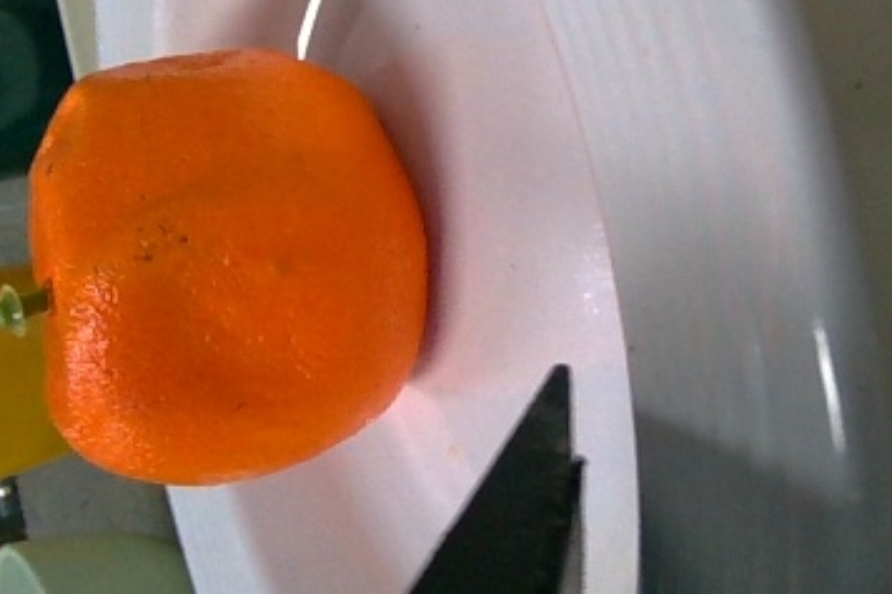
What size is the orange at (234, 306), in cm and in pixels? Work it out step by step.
Physical size ≈ 6.7 cm
Edges: (207, 52), (253, 473)
Size in the image = √((253 − 207)² + (473 − 52)²) = 424 px
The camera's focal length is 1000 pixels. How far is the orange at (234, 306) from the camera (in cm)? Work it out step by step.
Depth = focal length × physical size / size in the image = 1000 × 6.7 / 424 = 15.8 cm
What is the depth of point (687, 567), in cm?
8.1
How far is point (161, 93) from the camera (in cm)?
15.2
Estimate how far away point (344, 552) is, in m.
0.187
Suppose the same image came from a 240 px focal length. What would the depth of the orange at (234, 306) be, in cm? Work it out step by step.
Depth = focal length × physical size / size in the image = 240 × 6.7 / 424 = 3.8 cm
